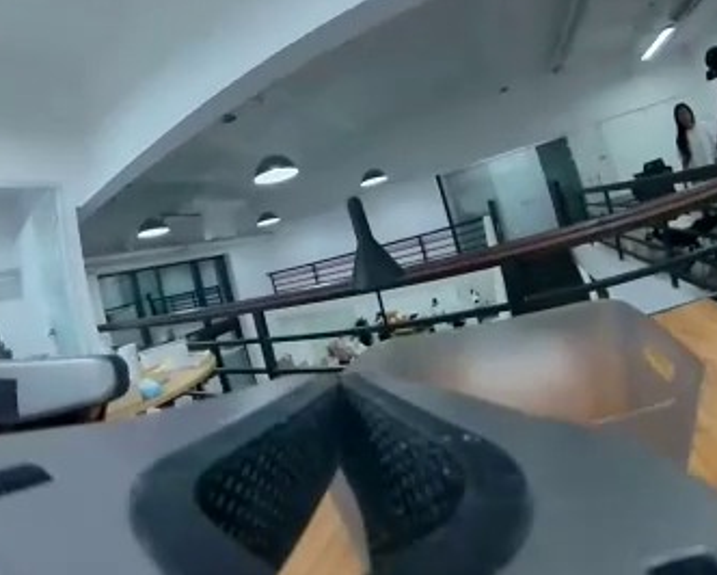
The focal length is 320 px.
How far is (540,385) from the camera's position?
452mm

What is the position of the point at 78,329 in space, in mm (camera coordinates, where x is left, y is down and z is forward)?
(2489, 502, 2410)

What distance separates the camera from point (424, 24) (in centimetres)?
307.5

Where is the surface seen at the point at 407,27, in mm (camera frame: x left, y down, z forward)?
(-632, -3066, 3064)

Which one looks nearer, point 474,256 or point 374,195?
point 474,256

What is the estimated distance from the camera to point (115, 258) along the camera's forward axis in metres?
4.948

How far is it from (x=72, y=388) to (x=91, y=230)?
639.6cm

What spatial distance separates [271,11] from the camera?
4.035ft

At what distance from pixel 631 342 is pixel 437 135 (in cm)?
675.6

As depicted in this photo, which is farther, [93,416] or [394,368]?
[394,368]

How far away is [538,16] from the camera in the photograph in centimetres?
315.1

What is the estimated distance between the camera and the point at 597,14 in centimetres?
303.3

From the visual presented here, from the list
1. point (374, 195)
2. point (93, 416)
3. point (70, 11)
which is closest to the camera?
point (93, 416)

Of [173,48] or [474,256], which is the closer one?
[474,256]

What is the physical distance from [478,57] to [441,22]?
130.3 centimetres

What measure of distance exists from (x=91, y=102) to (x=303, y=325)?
6.064m

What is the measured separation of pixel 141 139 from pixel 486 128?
6.148 metres

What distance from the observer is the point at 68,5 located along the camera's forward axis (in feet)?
4.754

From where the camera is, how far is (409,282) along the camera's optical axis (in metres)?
1.340

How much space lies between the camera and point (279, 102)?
13.309 ft

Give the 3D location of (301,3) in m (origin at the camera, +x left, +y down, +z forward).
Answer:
(0.268, -1.339, 1.153)

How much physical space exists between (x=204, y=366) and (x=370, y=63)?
13.583ft

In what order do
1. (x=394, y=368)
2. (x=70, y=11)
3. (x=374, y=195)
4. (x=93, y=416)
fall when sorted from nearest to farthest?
(x=93, y=416)
(x=394, y=368)
(x=70, y=11)
(x=374, y=195)
